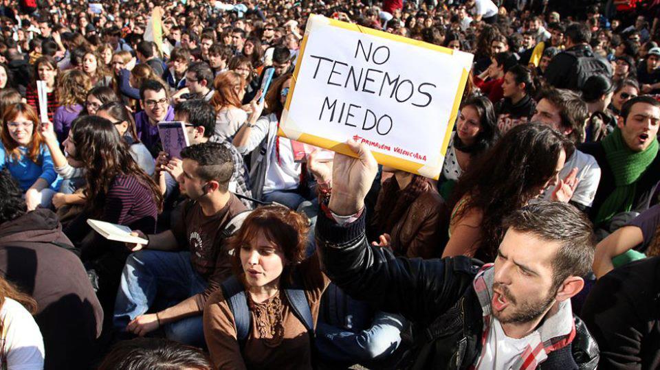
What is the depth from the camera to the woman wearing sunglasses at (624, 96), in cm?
486.3
